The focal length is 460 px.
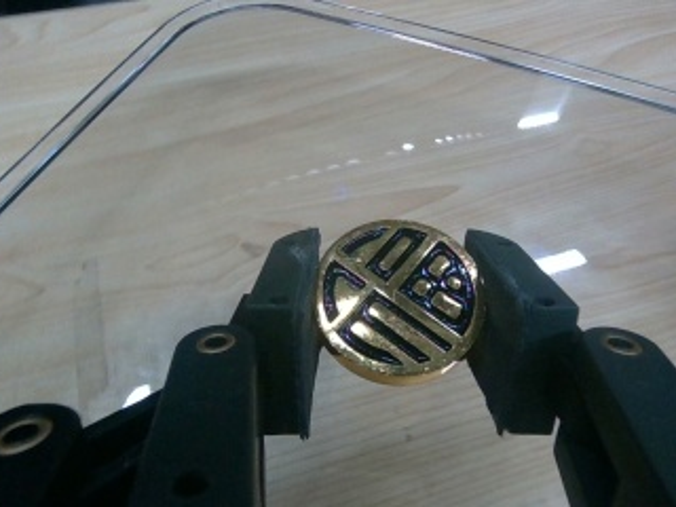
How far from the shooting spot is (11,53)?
0.248m

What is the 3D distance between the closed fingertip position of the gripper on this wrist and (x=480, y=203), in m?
0.103

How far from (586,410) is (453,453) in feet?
0.284

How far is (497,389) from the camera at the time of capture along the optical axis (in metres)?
0.083

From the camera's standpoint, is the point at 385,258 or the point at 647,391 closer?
the point at 647,391

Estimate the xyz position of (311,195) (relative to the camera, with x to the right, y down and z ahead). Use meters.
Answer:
(-0.011, -0.025, 0.199)

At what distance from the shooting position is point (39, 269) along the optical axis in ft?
0.583

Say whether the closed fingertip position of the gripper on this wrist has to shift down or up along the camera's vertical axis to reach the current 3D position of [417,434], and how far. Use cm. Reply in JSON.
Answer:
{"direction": "down", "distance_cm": 5.2}

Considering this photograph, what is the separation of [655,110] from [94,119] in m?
0.283

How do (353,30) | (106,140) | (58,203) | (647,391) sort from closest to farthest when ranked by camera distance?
(647,391)
(58,203)
(106,140)
(353,30)

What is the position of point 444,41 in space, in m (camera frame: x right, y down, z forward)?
(0.061, -0.122, 0.261)

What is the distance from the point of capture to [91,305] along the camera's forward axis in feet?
0.558

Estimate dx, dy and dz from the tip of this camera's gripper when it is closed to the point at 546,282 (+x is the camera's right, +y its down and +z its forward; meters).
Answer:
(0.025, -0.001, -0.031)

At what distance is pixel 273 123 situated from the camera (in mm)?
223

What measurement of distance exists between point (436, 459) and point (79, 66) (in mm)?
255

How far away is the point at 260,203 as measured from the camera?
0.196 m

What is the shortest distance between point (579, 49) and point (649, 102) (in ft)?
0.166

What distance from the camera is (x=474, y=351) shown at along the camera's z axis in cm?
9.4

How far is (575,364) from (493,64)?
0.222 meters

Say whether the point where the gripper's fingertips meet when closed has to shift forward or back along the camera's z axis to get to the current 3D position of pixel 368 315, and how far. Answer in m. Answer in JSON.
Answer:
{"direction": "back", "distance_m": 0.022}

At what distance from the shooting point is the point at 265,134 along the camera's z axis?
8.60 inches

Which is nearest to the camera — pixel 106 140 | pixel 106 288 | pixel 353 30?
pixel 106 288

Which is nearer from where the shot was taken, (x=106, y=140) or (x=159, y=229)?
(x=159, y=229)

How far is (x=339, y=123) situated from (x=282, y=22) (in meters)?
0.091

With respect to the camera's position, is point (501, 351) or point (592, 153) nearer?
point (501, 351)

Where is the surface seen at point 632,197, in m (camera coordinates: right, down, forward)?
(0.132, -0.025, 0.201)

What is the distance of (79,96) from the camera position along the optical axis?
230 mm
